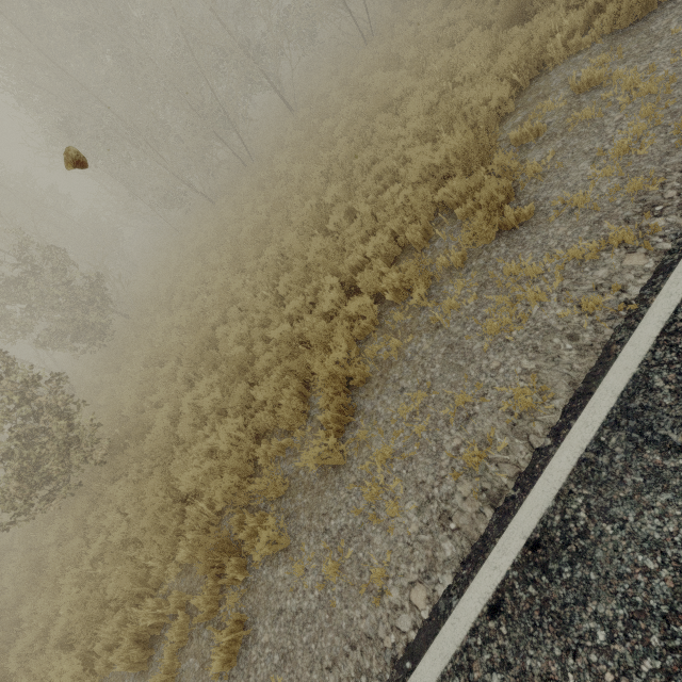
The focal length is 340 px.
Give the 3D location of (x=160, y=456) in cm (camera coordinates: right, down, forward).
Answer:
(-399, 255, 753)

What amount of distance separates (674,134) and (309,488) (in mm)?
6268

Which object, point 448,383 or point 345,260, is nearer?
point 448,383

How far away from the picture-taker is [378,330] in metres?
5.51

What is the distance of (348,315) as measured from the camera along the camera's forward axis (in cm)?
627

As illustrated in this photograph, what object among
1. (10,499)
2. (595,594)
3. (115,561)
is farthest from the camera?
(10,499)

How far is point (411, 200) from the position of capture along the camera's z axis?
6.11 meters

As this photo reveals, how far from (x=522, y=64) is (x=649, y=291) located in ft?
19.1

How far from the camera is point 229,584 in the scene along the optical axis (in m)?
4.49

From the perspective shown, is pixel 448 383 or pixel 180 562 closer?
pixel 448 383

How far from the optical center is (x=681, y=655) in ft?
6.57

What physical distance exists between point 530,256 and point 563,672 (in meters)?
4.00

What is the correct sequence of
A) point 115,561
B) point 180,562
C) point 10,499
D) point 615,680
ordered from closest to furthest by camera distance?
point 615,680 → point 180,562 → point 115,561 → point 10,499

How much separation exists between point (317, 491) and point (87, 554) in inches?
272

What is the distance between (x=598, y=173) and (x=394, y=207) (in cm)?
341

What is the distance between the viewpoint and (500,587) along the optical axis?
2.73 m

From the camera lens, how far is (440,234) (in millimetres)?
5527

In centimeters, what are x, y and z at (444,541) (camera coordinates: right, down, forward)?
(100, 193, 328)

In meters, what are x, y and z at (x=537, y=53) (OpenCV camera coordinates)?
(3.74, -5.47, 6.49)

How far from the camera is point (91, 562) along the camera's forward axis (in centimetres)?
737

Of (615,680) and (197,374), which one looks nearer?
(615,680)

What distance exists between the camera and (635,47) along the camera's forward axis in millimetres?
5207

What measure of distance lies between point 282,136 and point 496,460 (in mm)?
18688
